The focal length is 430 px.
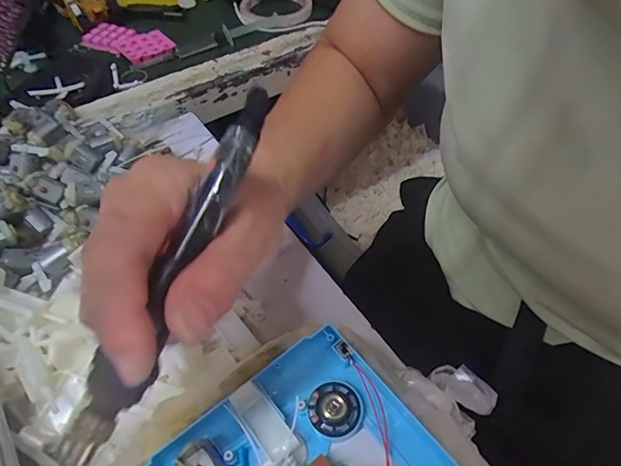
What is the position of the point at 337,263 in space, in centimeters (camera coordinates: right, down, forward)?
(5.0, 5.7, 78.1)

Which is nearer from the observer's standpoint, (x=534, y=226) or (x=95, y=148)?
(x=534, y=226)

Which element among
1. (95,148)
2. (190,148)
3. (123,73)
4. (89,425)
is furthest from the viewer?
(123,73)

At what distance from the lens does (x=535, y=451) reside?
1.049ft

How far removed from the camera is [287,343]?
0.843 feet

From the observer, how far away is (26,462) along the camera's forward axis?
0.231 meters

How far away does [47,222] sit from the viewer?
0.328 meters

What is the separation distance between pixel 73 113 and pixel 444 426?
430 millimetres

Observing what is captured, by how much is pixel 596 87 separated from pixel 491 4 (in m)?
0.067

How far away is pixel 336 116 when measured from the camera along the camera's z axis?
1.028ft

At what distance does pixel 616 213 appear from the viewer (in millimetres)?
208

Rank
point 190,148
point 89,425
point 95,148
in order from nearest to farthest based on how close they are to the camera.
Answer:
point 89,425 → point 95,148 → point 190,148

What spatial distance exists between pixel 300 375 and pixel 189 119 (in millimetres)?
310

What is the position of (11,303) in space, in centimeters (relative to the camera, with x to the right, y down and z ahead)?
(-19.3, 4.6, 27.4)

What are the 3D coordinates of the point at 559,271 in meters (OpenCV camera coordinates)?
(0.149, 0.023, 0.253)

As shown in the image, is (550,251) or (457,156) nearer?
(550,251)

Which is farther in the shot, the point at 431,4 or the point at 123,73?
the point at 123,73

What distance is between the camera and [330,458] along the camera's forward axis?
8.94 inches

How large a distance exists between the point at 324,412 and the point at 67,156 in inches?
11.79

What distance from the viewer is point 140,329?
0.447 feet

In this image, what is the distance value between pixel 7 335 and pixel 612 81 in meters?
0.364

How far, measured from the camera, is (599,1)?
0.607 feet

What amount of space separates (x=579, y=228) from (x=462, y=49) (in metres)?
0.115
